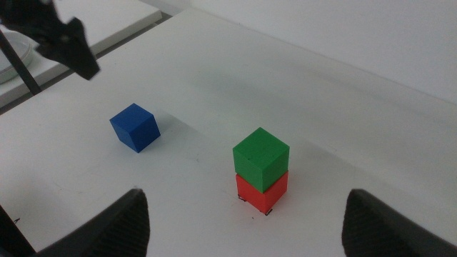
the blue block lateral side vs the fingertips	left
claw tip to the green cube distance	27.0 cm
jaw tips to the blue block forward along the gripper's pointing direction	38.4 cm
